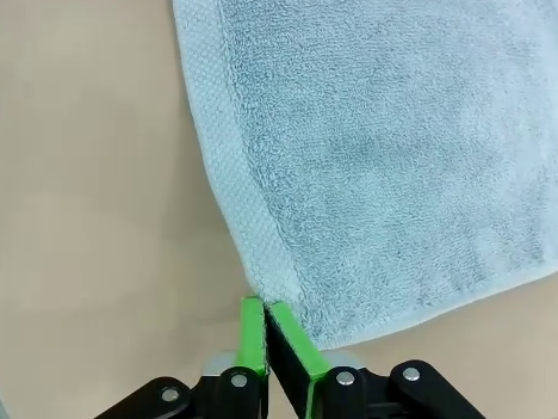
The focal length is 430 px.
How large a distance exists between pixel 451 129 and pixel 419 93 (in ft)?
0.081

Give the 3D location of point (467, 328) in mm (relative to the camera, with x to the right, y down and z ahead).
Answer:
(110, 70, 229)

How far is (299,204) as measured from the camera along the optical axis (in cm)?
19.6

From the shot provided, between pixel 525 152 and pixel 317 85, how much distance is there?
12.0cm

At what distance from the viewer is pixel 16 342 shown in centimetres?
19.9

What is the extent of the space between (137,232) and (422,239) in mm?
139

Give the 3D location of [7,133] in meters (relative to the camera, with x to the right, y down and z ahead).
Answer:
(-0.127, -0.036, 0.173)

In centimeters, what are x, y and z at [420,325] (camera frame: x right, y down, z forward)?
(7.8, 6.4, 22.3)

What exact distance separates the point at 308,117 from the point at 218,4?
6.4 cm

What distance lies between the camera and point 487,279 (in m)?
0.222

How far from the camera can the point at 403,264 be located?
212mm

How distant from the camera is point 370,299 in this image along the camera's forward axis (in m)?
0.213

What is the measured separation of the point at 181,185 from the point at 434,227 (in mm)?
126

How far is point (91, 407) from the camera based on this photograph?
8.44 inches

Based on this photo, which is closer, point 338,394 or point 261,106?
point 338,394

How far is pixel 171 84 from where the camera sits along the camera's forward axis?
0.178 metres

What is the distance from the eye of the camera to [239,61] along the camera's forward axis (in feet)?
0.586

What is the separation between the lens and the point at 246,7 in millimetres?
173

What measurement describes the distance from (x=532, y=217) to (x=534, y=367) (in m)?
0.113

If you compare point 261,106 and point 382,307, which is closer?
point 261,106

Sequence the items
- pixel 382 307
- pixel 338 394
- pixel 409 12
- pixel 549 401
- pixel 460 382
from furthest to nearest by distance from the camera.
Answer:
pixel 549 401
pixel 460 382
pixel 382 307
pixel 409 12
pixel 338 394

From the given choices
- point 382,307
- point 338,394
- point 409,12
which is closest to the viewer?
point 338,394

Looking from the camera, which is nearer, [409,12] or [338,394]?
[338,394]
